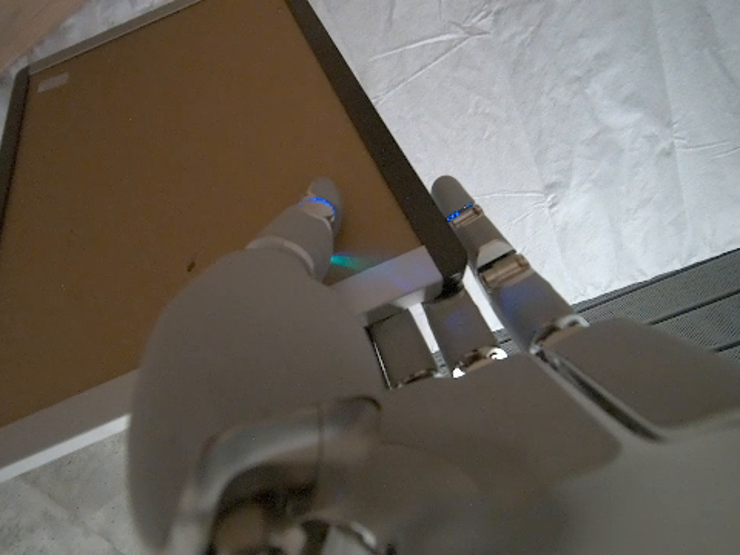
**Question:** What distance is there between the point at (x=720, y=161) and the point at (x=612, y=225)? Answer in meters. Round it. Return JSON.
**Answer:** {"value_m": 0.18}

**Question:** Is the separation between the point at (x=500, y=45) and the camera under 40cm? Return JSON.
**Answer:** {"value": false}

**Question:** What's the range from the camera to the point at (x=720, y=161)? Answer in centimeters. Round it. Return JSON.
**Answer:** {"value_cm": 66}

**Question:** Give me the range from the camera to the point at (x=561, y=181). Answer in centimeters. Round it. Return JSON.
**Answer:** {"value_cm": 65}

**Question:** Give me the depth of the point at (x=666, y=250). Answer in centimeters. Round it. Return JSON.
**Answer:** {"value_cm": 71}

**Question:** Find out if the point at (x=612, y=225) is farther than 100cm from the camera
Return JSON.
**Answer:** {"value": false}

